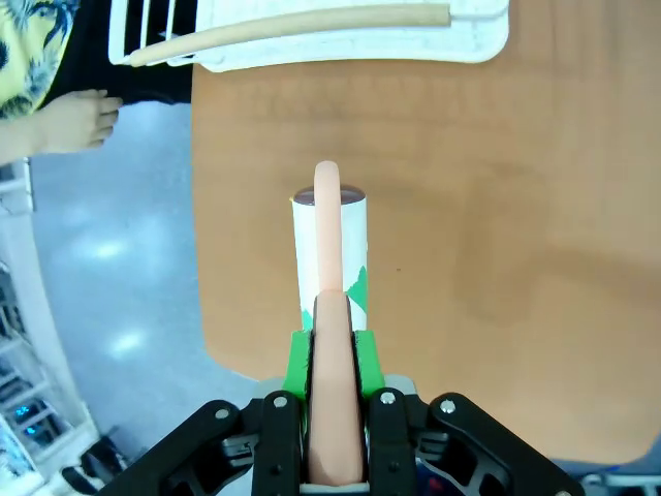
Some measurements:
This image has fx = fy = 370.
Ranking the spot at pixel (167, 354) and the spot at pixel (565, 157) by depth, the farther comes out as the spot at pixel (167, 354).
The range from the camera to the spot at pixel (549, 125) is 10.3 in.
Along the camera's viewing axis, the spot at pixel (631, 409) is 10.9 in out.
